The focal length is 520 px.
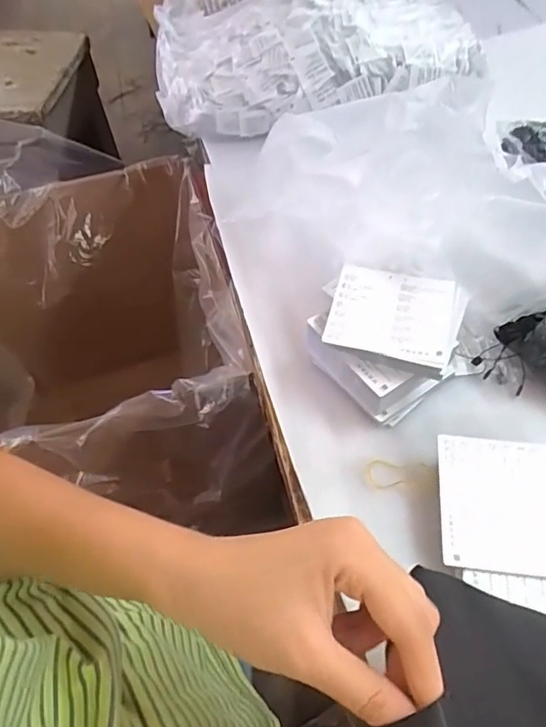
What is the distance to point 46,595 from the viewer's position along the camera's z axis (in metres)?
0.333

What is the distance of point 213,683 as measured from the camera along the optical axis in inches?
14.10

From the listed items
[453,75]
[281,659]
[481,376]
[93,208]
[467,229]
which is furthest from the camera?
[93,208]

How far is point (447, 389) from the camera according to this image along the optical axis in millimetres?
476

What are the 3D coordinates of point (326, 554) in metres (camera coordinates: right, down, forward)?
(0.022, 0.080, 0.218)

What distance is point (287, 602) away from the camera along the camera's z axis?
0.215m

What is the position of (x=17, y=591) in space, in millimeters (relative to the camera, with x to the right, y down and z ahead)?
(-159, 142, 333)

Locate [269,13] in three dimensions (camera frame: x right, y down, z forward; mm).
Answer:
(-5, -467, 698)

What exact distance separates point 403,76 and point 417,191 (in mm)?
275

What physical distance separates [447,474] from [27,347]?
2.964 ft

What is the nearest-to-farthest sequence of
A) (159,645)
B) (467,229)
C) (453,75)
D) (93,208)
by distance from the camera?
(159,645) < (467,229) < (453,75) < (93,208)

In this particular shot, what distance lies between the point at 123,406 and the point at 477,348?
16.86 inches

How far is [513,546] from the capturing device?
368 millimetres

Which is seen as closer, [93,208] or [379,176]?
[379,176]

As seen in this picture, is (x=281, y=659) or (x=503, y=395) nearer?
(x=281, y=659)

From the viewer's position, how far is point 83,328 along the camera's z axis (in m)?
1.027

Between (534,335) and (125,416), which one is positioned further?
(125,416)

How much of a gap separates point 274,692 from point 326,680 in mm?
268

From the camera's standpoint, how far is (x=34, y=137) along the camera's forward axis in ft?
3.006

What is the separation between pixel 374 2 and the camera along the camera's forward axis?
0.677m

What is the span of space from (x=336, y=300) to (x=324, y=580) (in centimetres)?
28.3

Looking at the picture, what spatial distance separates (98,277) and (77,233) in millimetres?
98

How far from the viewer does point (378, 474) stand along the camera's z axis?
0.430m
